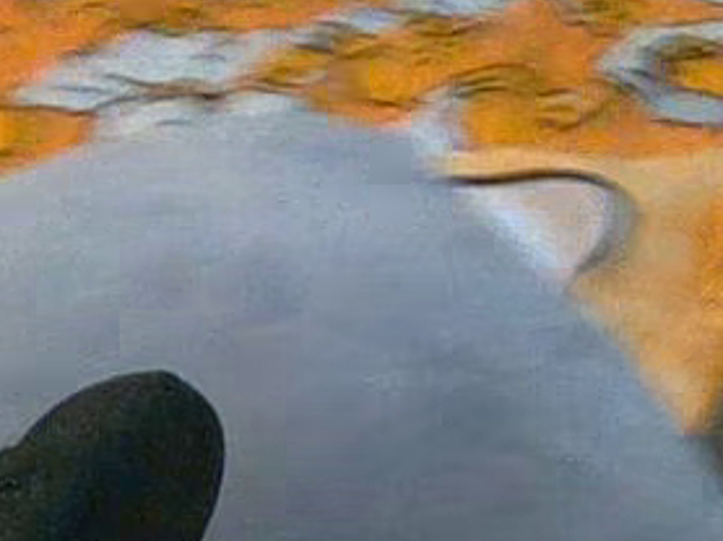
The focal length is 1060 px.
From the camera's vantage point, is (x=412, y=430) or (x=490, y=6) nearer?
(x=412, y=430)

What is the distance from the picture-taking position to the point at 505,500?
210 millimetres

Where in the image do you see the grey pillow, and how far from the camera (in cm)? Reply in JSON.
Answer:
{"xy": [274, 433], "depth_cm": 21.0}

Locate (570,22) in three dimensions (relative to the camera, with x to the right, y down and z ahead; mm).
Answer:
(145, -170, 738)

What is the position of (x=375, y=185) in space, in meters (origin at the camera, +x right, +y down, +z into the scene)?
(0.004, -0.021, 0.278)

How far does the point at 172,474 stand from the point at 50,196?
0.626 ft

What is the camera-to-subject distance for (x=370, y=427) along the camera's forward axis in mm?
212

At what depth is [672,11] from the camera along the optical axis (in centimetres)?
73.2

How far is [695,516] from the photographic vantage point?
0.717 feet

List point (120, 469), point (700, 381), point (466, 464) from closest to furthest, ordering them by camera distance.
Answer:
point (120, 469)
point (466, 464)
point (700, 381)

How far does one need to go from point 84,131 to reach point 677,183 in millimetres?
396

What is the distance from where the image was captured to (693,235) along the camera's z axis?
403mm

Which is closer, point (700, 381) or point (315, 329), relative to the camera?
point (315, 329)

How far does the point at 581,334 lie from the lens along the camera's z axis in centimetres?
24.9

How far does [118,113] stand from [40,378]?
1.670ft

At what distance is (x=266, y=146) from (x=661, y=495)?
5.57 inches

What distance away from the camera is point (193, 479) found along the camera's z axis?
0.100 m

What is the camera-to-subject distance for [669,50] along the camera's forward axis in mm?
675
